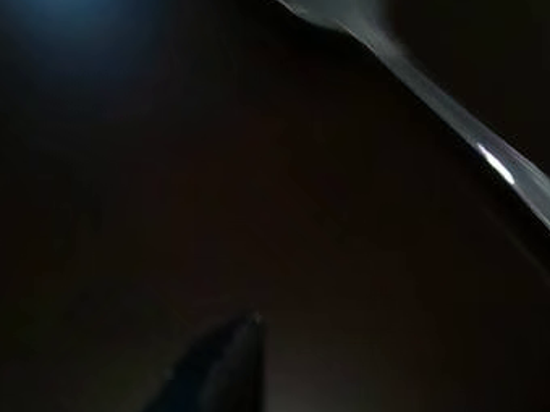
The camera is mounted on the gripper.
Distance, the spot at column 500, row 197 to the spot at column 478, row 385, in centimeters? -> It's about 3.6 centimeters.
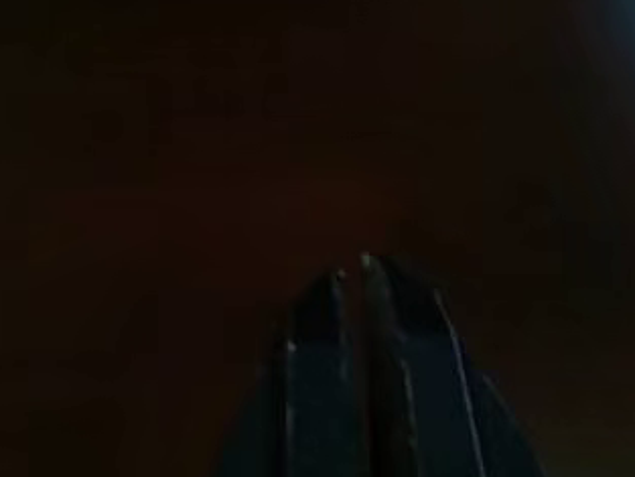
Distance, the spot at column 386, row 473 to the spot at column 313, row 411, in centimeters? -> It's about 0.9 centimeters.
